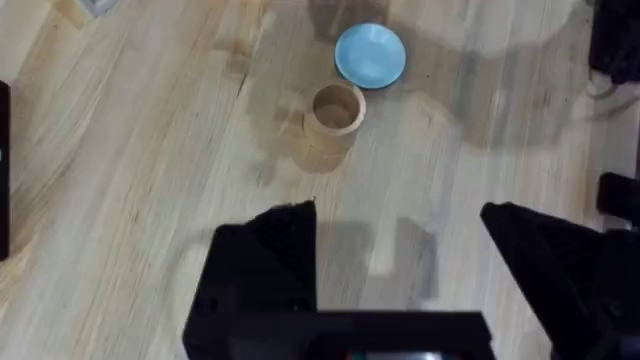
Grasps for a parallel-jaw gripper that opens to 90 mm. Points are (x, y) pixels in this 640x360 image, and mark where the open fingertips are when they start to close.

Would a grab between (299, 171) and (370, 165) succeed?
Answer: No

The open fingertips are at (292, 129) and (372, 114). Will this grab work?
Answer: Yes

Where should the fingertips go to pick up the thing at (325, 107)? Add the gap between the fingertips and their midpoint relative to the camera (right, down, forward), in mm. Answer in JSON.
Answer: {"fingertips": [[294, 109], [369, 129]], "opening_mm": 78, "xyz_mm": [15, -65, 366]}

